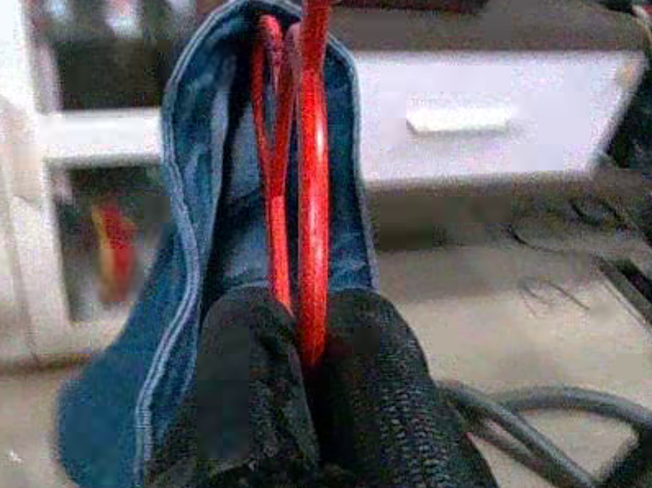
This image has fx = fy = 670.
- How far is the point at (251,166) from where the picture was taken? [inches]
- Close to 6.0 in.
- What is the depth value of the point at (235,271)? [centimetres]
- Maybe 14.1 cm.
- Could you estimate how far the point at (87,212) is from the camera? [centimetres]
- It's about 95.2 cm away.
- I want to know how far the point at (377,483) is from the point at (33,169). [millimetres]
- Roughly 851 mm.
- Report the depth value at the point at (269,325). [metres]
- Roughly 0.077 m.
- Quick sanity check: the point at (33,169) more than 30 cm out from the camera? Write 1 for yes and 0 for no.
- 1
